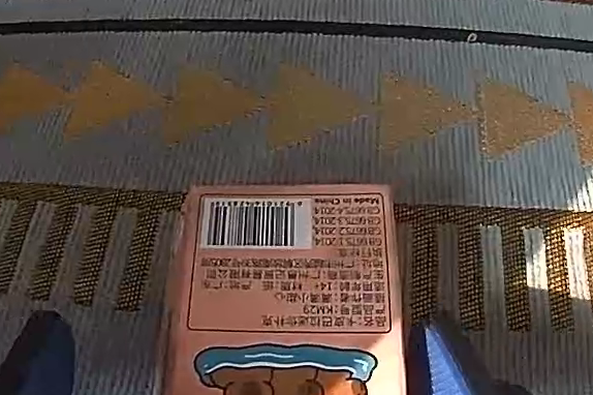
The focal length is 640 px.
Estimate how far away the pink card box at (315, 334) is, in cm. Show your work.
True size ~ 4.2 cm
Edge pixels: (164, 334), (403, 334)
Apparent size = 403 - 164 = 239 px
Depth = focal length * true size / apparent size = 640 * 4.2 / 239 = 11.2 cm
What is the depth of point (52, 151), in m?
0.163
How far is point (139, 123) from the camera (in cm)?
16.6
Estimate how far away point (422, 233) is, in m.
0.140
